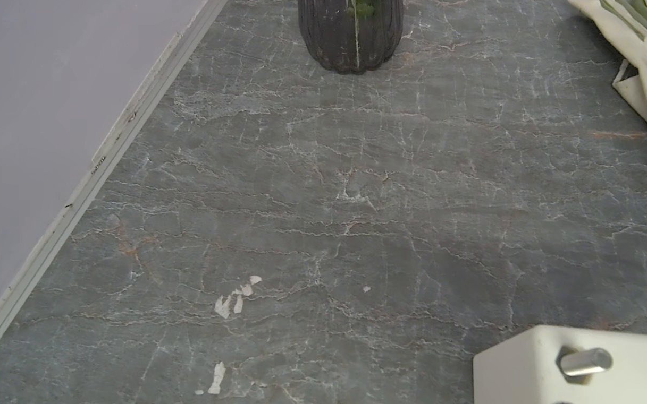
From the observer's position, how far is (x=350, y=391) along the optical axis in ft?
0.78

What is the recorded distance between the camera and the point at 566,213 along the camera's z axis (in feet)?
0.90

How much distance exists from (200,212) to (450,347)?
0.737 feet

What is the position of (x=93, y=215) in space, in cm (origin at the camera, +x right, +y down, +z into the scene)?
(-19.2, 1.2, 32.8)

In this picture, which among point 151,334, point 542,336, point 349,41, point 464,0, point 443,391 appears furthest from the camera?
point 464,0

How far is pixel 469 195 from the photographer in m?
0.29

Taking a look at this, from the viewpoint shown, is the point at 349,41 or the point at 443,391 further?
the point at 349,41

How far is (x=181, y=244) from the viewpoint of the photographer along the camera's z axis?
0.30m

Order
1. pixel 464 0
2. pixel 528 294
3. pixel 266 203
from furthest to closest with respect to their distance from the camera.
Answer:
pixel 464 0
pixel 266 203
pixel 528 294

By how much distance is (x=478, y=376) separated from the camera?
0.21 meters

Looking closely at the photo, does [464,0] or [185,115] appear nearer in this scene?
[185,115]

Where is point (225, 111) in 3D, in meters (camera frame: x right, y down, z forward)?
(-0.092, -0.080, 0.364)

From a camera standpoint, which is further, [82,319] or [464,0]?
[464,0]

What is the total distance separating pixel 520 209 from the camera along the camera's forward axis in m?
0.28

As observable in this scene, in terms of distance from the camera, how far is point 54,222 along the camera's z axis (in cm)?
32.9

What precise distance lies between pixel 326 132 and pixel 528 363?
0.25m

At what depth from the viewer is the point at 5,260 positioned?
31.5 cm

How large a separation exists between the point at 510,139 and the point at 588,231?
9.8 cm

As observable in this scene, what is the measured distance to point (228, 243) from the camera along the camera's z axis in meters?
0.30

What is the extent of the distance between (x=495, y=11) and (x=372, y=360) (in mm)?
367

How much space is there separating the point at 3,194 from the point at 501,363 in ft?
1.24

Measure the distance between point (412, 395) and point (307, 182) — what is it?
17.9 centimetres

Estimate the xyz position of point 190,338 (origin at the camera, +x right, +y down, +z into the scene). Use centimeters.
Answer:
(-9.5, 9.5, 26.9)
